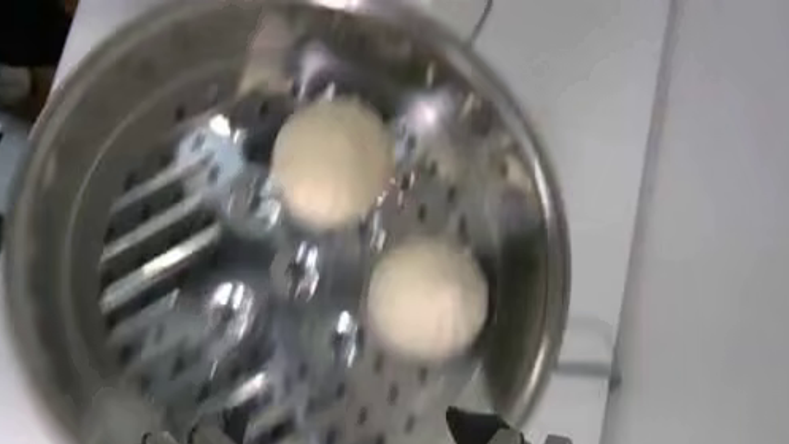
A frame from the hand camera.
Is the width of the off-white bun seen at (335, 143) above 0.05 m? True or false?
true
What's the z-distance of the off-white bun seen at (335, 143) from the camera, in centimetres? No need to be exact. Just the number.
31
